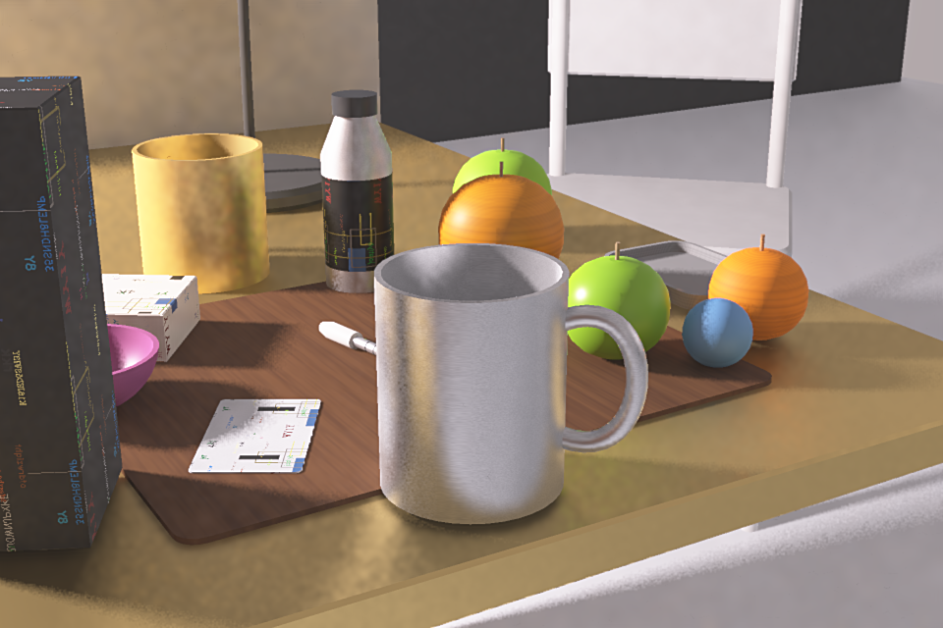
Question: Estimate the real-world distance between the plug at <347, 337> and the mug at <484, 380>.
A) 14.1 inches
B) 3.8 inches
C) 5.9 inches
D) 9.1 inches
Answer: D

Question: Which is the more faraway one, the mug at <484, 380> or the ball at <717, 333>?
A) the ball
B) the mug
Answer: A

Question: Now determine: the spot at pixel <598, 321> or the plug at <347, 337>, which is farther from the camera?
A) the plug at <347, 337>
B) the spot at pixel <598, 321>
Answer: A

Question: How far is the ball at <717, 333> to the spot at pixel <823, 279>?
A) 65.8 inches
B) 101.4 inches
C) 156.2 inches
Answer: B

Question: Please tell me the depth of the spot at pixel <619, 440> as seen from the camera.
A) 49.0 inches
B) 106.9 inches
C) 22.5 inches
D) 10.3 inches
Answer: C

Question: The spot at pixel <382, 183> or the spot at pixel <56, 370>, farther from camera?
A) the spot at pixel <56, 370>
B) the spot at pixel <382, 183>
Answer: B

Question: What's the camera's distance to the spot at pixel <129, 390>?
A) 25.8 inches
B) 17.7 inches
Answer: A

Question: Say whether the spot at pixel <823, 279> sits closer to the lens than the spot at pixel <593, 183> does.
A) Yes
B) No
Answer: B

